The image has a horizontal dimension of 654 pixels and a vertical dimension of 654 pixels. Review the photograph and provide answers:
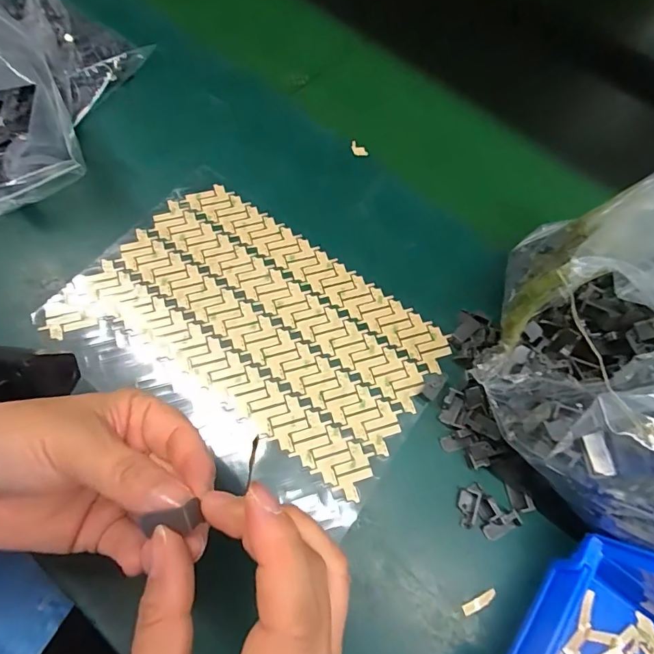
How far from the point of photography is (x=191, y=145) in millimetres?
367

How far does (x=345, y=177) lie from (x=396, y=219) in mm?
55

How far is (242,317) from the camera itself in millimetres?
311

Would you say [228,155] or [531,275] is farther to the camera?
[228,155]

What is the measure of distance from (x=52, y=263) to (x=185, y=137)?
0.14 metres

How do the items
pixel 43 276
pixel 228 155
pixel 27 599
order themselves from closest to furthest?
pixel 27 599 → pixel 43 276 → pixel 228 155

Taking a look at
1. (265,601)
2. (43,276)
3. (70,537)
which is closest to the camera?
(265,601)

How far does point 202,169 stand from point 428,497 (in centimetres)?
29.4

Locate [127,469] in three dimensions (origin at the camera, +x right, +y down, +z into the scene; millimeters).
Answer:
(-76, 54, 171)

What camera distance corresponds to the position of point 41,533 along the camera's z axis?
189 mm

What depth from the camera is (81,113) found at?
0.36m

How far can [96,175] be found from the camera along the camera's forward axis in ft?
1.17

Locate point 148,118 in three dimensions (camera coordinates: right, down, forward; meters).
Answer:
(-0.152, -0.177, 0.379)

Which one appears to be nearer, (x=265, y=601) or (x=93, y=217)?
(x=265, y=601)

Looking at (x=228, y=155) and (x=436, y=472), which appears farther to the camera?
(x=228, y=155)

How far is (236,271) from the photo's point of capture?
0.32 meters

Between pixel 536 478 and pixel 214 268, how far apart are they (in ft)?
0.84

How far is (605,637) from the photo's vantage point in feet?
0.81

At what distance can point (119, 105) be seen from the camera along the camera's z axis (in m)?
0.38

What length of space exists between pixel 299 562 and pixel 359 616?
151 millimetres

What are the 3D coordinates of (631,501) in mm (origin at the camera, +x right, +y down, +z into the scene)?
(139, 80, 205)

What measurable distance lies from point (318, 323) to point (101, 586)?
0.639ft

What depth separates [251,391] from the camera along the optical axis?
0.960 ft
